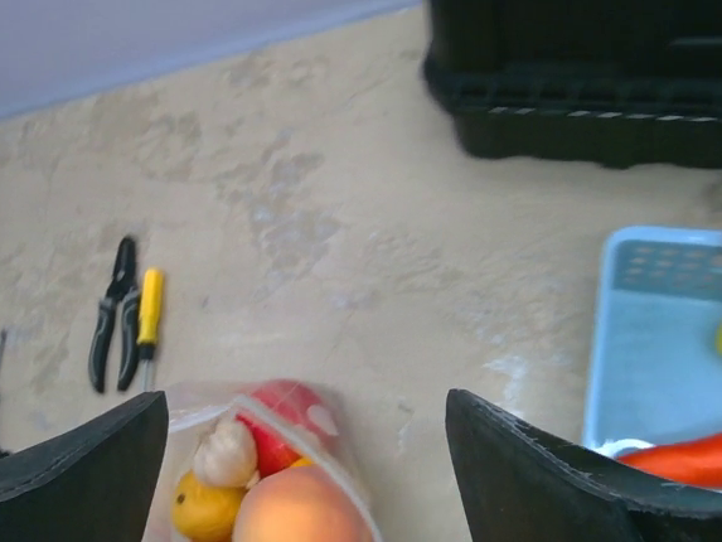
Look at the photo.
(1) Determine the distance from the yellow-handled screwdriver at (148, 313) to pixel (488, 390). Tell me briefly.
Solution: Estimated: 33.3 centimetres.
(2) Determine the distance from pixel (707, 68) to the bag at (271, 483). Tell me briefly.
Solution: Estimated: 36.0 centimetres.
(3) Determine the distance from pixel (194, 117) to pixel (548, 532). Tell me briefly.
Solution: Estimated: 65.3 centimetres.
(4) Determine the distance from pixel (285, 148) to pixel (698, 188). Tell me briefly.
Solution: Estimated: 38.3 centimetres.
